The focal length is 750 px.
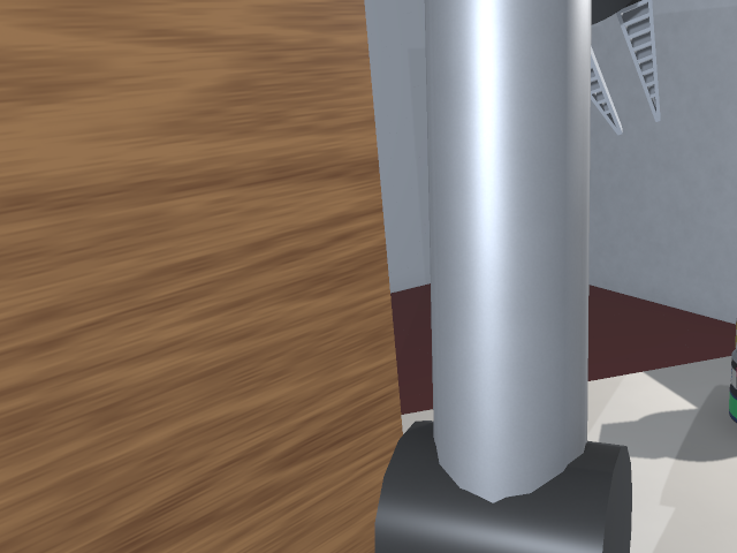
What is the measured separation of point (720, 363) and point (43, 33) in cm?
81.8

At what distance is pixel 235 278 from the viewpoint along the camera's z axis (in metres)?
0.32

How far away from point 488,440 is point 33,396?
15.9 centimetres

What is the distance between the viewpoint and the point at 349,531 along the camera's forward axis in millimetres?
385

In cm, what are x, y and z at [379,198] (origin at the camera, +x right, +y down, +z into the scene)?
(0.5, -3.8, 37.0)

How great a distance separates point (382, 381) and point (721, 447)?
44.3 centimetres

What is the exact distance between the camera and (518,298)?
0.749ft

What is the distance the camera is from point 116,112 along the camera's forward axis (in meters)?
0.27

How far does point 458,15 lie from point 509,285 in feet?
0.27

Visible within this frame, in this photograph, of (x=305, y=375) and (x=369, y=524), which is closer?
(x=305, y=375)

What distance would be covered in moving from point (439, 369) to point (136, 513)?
0.14 meters

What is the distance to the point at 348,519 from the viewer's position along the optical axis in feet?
1.26

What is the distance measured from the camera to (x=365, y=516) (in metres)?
0.39

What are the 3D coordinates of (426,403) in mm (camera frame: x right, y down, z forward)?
(193, 423, 2481)

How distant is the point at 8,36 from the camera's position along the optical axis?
0.24m

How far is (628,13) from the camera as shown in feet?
1.60

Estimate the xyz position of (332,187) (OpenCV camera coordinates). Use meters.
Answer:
(-0.017, -0.041, 0.348)

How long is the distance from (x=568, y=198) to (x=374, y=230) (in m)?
0.15

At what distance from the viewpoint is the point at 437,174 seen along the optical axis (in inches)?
9.43
